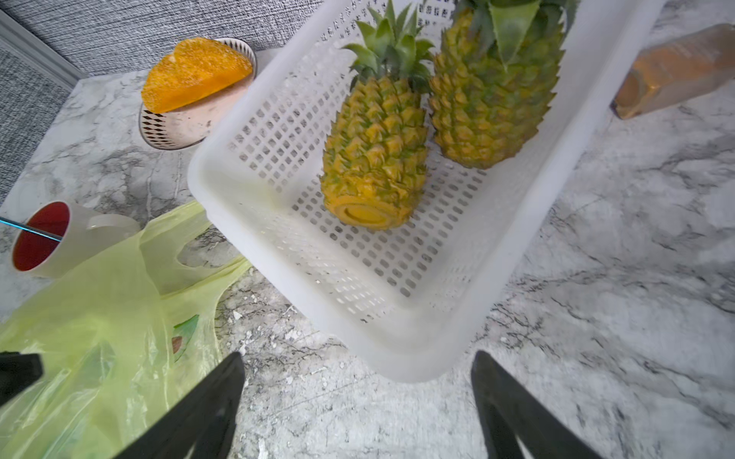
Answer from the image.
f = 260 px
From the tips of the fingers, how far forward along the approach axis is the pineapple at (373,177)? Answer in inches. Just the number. 5.0
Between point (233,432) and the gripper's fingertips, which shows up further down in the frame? Point (233,432).
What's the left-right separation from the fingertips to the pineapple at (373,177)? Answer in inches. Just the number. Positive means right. +0.4
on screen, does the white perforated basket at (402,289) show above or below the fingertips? Above.
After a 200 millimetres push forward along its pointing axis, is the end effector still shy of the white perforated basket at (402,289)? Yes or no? No.
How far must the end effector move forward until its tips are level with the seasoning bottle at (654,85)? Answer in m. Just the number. 0.194
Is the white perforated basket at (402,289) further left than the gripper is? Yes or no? No.
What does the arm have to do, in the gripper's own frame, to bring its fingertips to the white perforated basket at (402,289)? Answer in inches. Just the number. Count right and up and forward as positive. [+1.7, -3.2, +5.5]
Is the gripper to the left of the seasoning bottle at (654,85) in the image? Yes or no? Yes.
